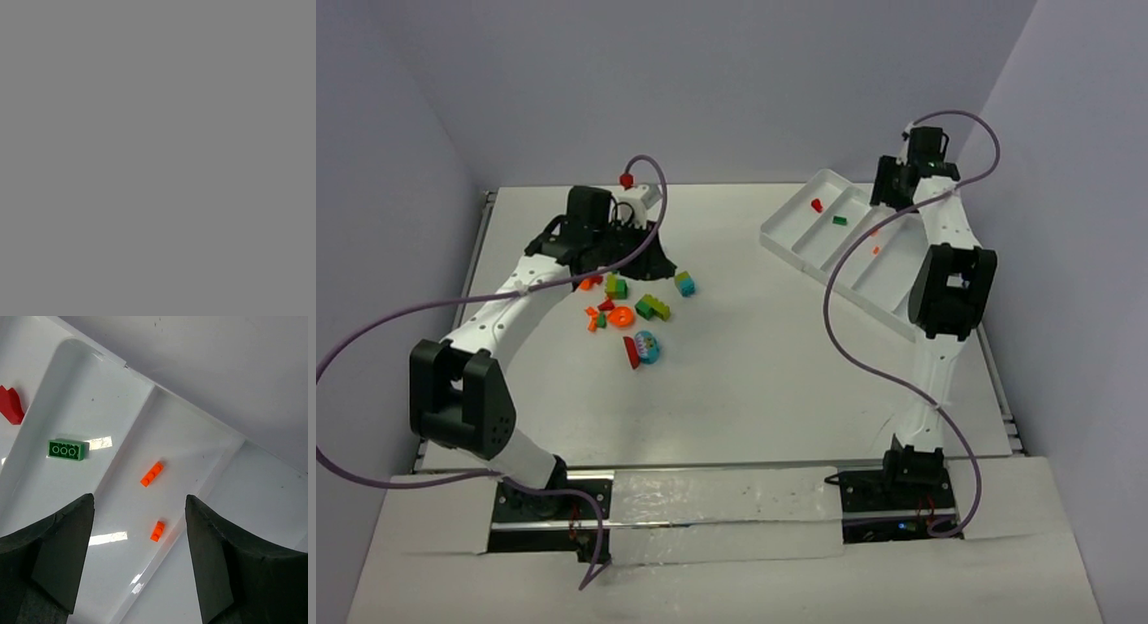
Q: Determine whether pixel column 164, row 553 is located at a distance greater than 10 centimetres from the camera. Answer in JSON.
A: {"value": true}
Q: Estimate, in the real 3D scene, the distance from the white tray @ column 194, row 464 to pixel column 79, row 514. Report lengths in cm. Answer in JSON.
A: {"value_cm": 13.4}
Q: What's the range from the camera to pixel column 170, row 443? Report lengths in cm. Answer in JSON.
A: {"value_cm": 22.7}
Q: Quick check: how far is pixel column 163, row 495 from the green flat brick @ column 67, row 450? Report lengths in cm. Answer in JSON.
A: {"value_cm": 9.8}
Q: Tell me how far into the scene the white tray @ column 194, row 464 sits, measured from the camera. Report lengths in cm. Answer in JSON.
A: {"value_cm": 22.8}
